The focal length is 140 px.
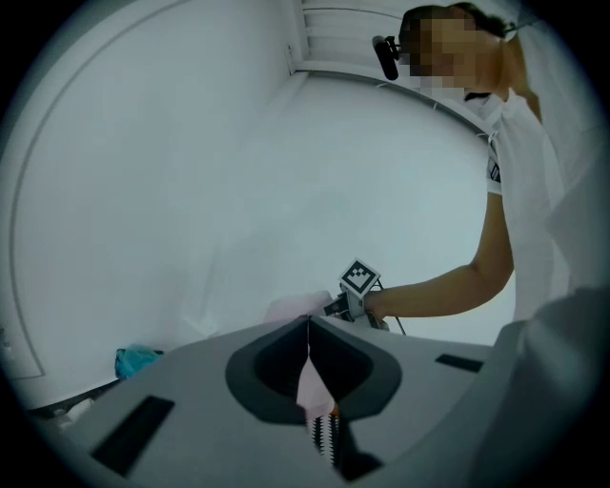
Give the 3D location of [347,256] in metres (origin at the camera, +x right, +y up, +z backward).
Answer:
(0.212, -0.067, -0.705)

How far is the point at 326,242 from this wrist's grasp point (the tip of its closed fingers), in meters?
0.62

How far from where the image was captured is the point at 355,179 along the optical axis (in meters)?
0.74

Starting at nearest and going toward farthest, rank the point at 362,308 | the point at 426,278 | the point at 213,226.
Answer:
the point at 362,308 → the point at 426,278 → the point at 213,226

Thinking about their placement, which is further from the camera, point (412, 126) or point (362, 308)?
point (412, 126)

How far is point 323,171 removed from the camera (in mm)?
768

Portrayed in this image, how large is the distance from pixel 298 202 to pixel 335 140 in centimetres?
48.4

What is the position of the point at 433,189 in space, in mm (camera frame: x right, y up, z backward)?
(793, 338, -687)

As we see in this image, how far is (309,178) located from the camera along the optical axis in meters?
0.77

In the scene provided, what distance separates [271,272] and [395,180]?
0.87 meters

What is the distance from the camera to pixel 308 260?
0.72 metres

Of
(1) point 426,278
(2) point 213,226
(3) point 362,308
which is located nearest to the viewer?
(3) point 362,308

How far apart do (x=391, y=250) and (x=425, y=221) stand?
0.29 m

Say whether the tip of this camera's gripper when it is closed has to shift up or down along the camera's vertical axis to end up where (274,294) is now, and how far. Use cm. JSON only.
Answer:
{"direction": "down", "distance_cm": 21.2}

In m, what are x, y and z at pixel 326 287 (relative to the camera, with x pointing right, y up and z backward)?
(0.106, -0.220, -0.700)

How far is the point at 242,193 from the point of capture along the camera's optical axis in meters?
0.80

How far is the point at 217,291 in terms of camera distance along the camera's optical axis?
75.8 cm

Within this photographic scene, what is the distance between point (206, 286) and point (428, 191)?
4.825ft

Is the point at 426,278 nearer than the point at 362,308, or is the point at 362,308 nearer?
the point at 362,308

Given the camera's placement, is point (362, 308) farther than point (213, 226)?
No

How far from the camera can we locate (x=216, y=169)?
2.261 ft

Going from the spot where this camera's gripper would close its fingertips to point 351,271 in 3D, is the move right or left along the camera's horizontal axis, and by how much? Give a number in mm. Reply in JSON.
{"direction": "right", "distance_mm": 90}

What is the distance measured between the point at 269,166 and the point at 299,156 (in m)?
0.19

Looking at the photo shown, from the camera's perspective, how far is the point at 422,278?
646 mm

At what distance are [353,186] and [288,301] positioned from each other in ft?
2.33

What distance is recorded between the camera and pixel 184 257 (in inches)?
25.21

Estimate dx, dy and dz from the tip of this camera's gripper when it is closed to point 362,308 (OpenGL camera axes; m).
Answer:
(0.110, -0.080, -0.160)
